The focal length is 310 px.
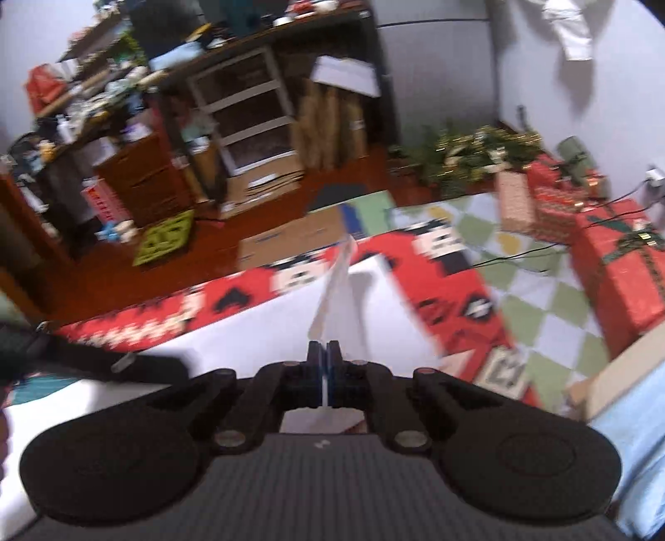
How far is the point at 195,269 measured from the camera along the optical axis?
1.168 metres

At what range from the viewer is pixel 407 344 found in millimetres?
193

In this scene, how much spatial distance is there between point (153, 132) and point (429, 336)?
5.251ft

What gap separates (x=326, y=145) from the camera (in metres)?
1.331

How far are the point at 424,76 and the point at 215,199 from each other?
1127 mm

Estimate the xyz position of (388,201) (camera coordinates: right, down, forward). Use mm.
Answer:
(235, -277, 1099)

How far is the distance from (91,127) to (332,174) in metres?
1.301

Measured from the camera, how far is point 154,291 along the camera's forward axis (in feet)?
3.783

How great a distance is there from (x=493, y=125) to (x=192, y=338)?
1.567 metres

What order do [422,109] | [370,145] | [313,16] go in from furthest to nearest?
[370,145] → [422,109] → [313,16]

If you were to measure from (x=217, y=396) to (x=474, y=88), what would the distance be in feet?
4.896

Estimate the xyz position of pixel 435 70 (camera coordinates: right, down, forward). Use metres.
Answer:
(0.458, -0.850, 1.008)

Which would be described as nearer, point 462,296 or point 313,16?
point 462,296

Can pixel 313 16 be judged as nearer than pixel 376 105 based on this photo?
Yes

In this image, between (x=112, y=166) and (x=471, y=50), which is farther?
(x=112, y=166)

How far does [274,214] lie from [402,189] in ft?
1.755

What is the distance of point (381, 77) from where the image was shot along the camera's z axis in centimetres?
106.6

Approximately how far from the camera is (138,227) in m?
1.634

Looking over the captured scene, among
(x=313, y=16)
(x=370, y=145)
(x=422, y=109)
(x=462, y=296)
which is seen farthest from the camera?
(x=370, y=145)

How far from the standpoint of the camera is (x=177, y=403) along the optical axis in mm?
69

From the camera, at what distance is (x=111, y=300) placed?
4.007ft

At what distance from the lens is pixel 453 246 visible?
0.782ft

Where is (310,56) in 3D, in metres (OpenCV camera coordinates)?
(-0.065, -1.005, 1.150)
